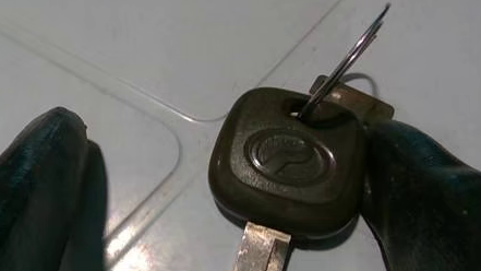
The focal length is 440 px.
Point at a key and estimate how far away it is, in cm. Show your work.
Location: (287, 156)
Endpoints: (211, 186), (358, 206)
Apparent size = sqrt((358 - 211)^2 + (206 - 186)^2) = 148 px
Actual size: about 3.1 cm
Distance from the camera = focal length * actual size / apparent size = 440 * 3.1 / 148 = 9.2 cm
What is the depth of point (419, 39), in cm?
12.6
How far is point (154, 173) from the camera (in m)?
0.107
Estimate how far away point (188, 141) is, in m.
0.111
